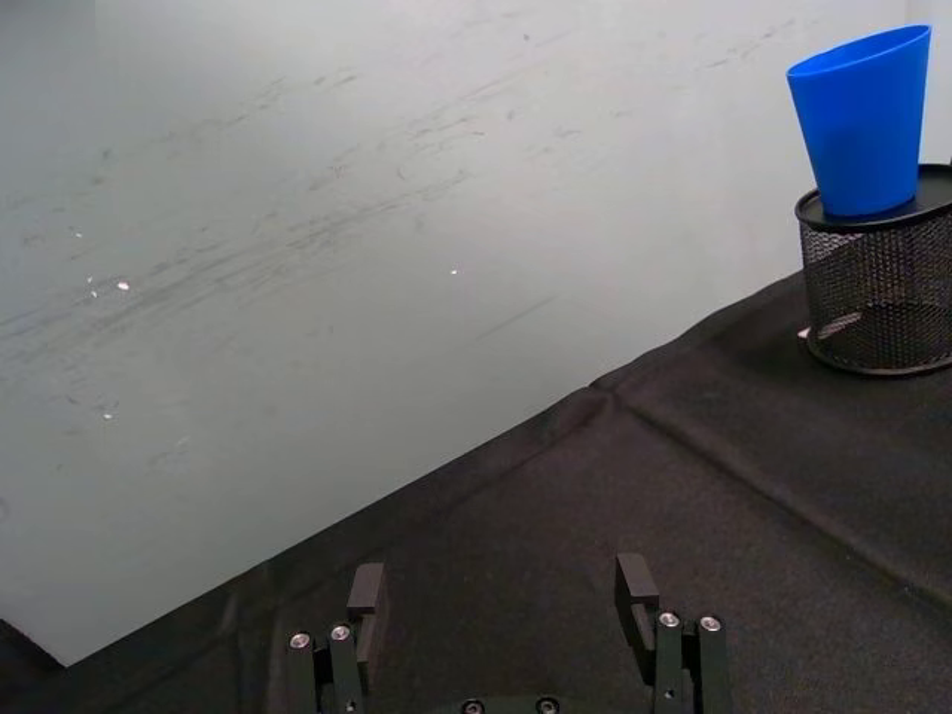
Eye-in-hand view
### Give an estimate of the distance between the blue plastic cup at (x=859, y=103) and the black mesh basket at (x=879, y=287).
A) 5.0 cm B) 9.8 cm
B

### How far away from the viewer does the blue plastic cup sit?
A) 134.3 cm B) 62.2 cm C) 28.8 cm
C

